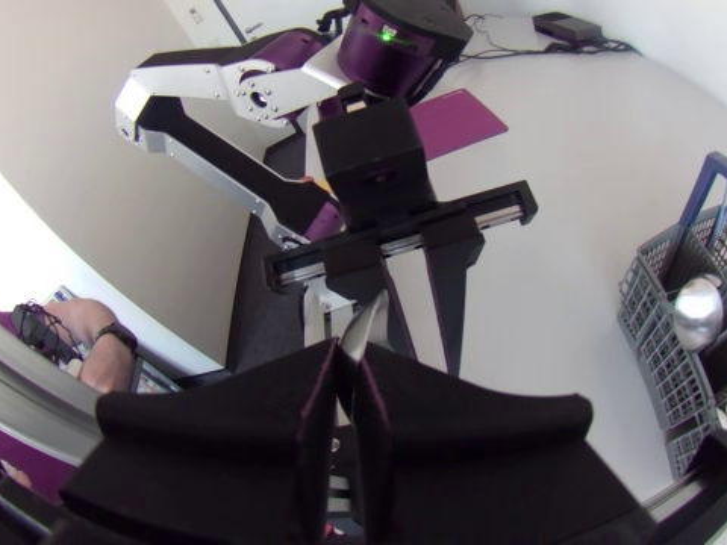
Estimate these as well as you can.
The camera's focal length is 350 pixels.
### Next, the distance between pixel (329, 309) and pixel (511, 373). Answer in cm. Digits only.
23.6

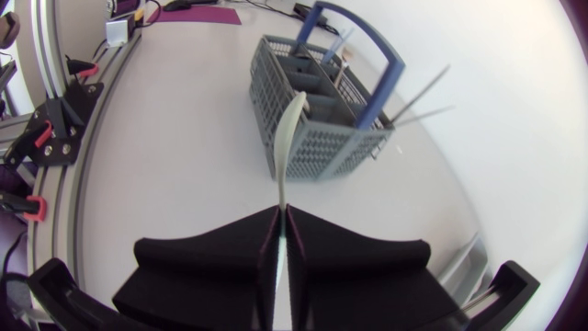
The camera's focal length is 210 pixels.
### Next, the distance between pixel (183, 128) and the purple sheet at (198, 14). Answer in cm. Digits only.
61.7

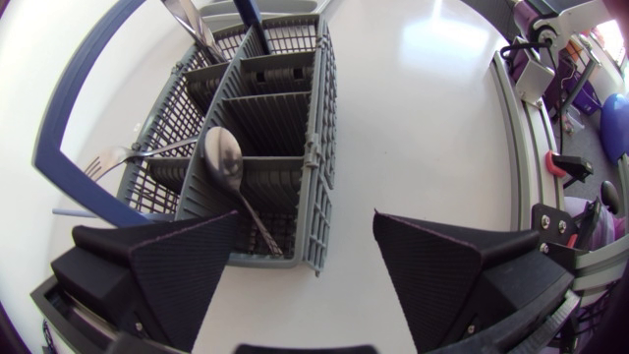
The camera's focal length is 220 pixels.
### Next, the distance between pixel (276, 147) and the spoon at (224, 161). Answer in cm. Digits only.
8.0

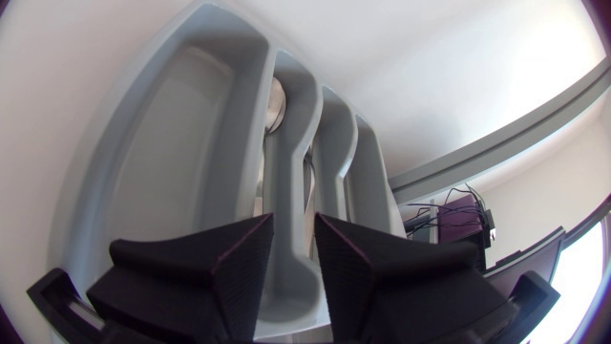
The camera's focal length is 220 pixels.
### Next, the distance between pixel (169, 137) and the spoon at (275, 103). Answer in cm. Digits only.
10.8

